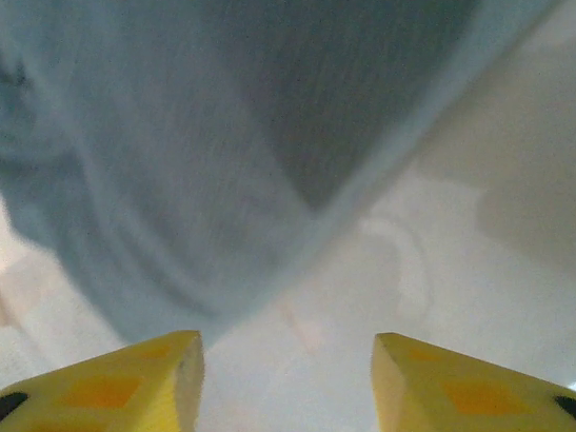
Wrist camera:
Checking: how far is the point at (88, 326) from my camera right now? 15.4in.
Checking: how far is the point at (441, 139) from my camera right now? 3.8in.
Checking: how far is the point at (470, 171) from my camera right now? 3.8in.
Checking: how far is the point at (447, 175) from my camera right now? 3.9in.
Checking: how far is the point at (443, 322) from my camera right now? 4.8in.
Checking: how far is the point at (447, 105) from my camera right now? 3.6in.
